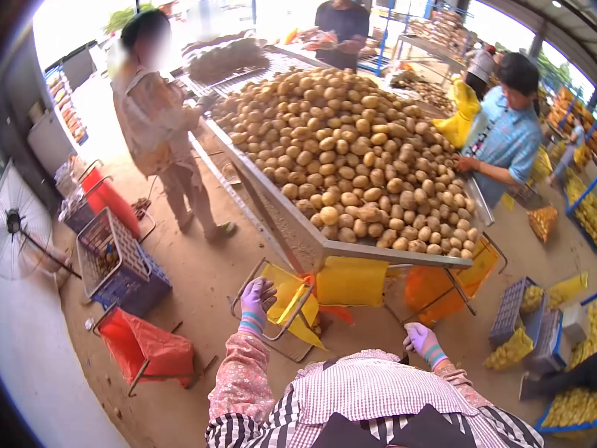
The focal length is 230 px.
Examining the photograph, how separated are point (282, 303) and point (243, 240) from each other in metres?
0.937

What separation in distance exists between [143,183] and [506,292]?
11.259ft

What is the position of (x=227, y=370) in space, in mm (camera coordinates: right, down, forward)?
(-150, 294, 382)

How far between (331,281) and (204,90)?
1433mm

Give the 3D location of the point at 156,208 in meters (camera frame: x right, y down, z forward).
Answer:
(-1.225, -0.136, 1.712)

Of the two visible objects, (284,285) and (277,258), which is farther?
(277,258)

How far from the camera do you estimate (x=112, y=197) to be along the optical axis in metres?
1.151

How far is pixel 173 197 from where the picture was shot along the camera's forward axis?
1337mm

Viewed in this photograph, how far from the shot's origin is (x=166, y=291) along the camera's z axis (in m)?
1.306

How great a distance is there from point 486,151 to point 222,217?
5.602 feet

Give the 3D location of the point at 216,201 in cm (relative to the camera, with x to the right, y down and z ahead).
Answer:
(-68.3, -18.9, 181.7)

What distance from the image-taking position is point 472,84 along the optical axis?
7.253ft

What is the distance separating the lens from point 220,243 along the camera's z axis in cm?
156.7

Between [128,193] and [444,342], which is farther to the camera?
[128,193]

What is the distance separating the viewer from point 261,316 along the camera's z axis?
526 mm

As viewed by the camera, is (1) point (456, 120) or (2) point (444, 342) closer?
(1) point (456, 120)

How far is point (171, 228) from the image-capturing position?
63.95 inches

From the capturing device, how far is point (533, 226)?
1.590 m

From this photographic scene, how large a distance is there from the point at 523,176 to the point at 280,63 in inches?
69.96

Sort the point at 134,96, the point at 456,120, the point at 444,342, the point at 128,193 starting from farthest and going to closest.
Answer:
the point at 128,193, the point at 444,342, the point at 456,120, the point at 134,96

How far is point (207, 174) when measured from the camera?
6.548 feet

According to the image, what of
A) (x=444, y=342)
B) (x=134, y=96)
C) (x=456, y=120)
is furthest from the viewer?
(x=444, y=342)

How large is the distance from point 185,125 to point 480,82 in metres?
3.701
